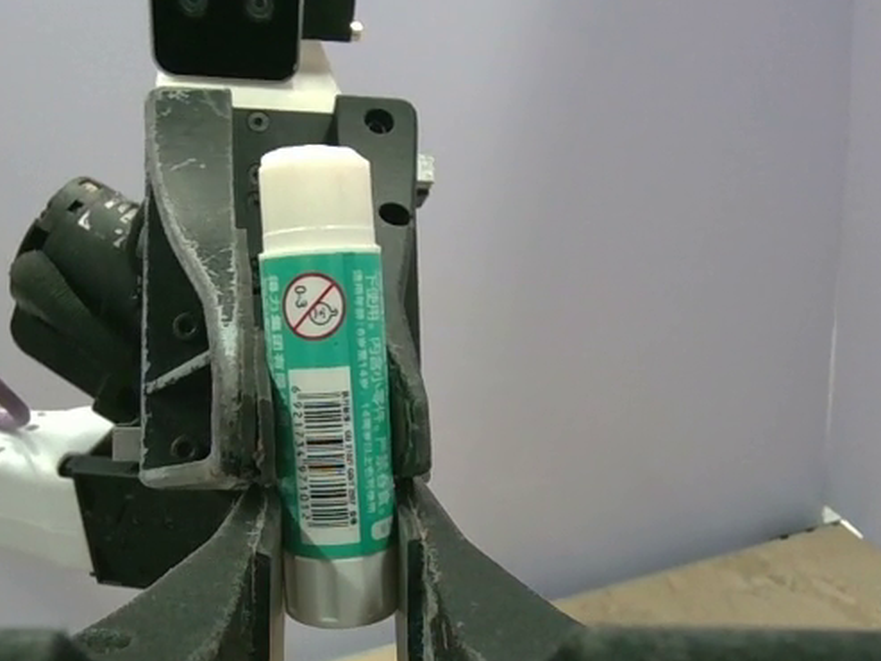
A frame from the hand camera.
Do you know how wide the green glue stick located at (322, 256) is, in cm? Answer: 1.8 centimetres.
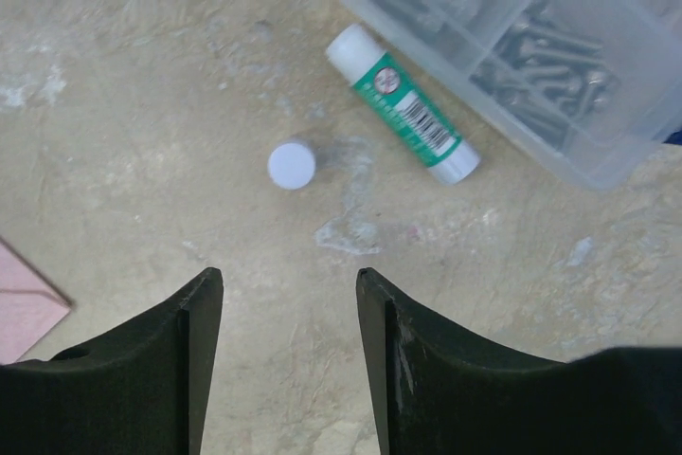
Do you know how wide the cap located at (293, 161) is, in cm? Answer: 2.1 centimetres.
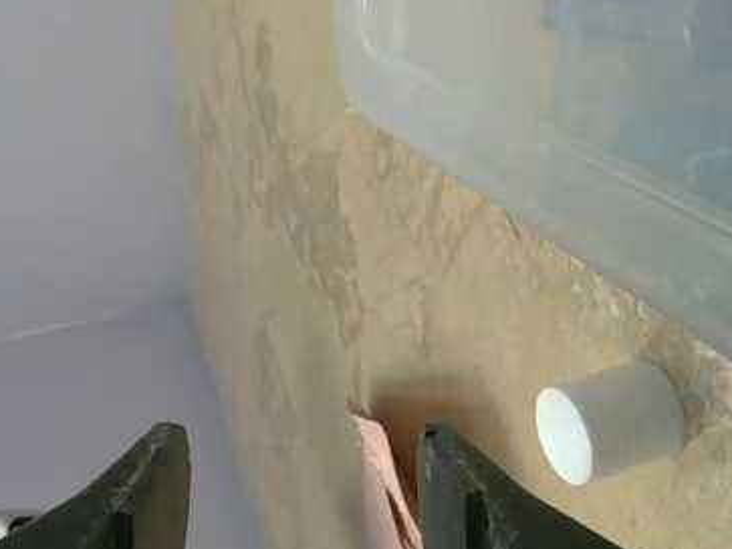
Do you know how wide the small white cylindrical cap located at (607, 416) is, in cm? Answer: 1.8 centimetres.
